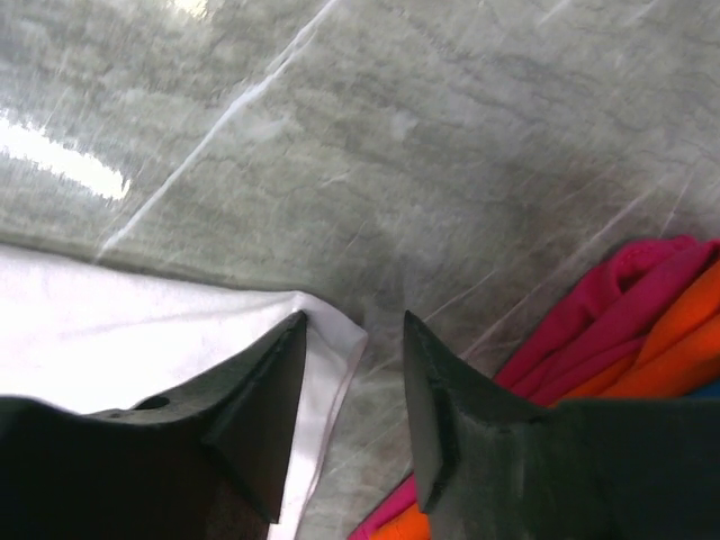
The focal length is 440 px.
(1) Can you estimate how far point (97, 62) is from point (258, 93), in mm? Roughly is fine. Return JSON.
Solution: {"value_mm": 41}
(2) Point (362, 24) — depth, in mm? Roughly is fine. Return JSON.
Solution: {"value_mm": 117}
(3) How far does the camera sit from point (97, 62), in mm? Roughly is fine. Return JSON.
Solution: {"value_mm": 112}
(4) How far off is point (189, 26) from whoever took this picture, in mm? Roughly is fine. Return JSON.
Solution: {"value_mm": 112}
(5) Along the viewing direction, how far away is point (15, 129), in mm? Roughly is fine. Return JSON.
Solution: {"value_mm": 116}
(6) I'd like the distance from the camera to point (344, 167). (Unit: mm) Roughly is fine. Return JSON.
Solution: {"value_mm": 132}
